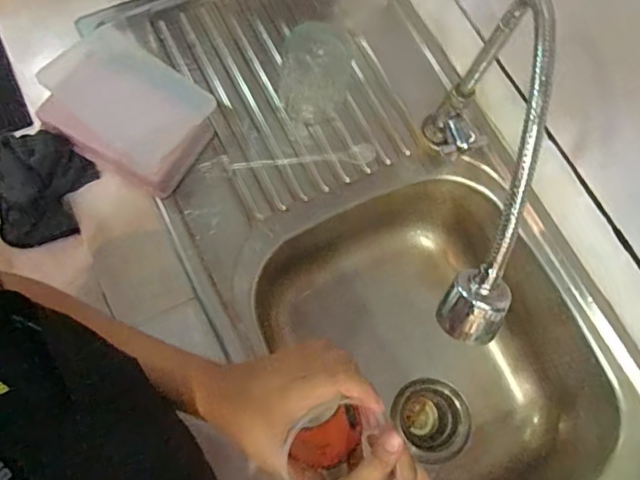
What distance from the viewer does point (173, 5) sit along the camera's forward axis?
708 mm

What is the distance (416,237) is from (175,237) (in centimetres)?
34.7

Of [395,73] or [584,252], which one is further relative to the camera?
[395,73]

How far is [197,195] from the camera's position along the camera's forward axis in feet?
2.033

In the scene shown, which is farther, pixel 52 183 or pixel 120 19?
pixel 120 19

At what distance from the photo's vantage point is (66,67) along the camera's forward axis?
2.039 feet

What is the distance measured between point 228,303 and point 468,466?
39.9cm

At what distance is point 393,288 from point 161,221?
0.351m

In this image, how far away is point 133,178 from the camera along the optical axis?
1.998ft

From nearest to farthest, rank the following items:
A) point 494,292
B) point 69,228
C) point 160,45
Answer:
point 494,292 < point 69,228 < point 160,45

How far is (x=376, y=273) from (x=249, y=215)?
0.785 ft

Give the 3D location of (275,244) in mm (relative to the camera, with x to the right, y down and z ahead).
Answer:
(-53, 5, 616)

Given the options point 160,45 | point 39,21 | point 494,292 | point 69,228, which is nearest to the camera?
point 494,292

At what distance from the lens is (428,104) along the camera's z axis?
29.14 inches

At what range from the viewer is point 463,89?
23.26 inches

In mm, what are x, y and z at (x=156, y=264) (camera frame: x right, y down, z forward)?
(-188, 29, 590)

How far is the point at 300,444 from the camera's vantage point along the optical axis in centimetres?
46.6

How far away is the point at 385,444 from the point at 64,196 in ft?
1.501

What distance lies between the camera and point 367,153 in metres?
0.655

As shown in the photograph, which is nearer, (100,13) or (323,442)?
(323,442)

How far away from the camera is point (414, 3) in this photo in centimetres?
72.6

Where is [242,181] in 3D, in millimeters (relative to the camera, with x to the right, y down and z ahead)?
(-95, -71, 633)

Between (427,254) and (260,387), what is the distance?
0.429 meters
